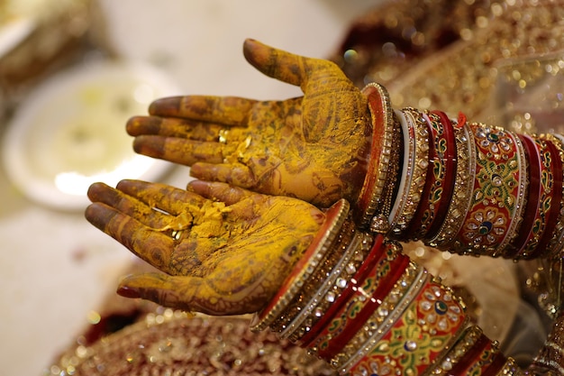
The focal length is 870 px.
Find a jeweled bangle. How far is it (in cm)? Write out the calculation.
Position in the image: (377, 153)
Opposite edges: (368, 225), (382, 87)
Apparent span = √((382 − 368)² + (225 − 87)²) = 139 px
Physical span ≈ 7.9 cm
Depth = focal length × physical span ÷ apparent span = 870 × 7.9 ÷ 139 = 49.4 cm
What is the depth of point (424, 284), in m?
0.457
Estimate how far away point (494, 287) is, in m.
0.589
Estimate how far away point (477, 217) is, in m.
0.501
